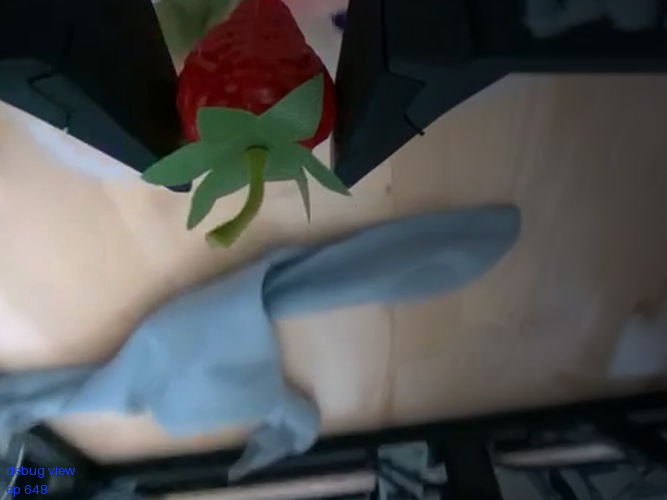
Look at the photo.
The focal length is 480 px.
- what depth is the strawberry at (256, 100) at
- 8.1 cm
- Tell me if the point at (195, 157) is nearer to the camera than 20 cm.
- Yep
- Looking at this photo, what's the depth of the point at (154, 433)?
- 43.1 cm
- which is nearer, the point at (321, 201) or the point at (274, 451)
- The point at (321, 201)
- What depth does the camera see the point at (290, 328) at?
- 32.9 cm
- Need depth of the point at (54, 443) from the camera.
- 40.1 cm
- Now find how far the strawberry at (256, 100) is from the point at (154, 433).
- 43.0 cm
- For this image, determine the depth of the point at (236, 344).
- 27.2 cm
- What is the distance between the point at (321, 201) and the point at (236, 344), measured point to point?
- 9.7 cm
